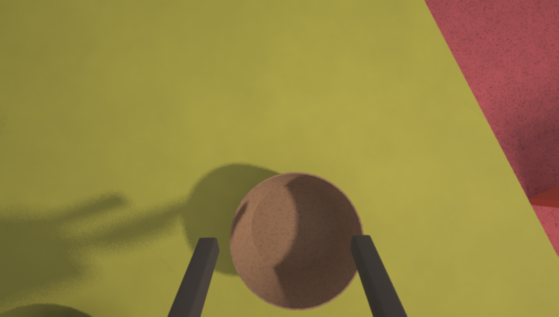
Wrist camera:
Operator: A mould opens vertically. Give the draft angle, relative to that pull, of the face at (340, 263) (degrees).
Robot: 15
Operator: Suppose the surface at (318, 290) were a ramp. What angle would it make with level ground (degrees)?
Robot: 78
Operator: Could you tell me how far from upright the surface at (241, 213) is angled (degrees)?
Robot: 10
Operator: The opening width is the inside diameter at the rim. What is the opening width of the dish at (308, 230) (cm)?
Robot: 9.9
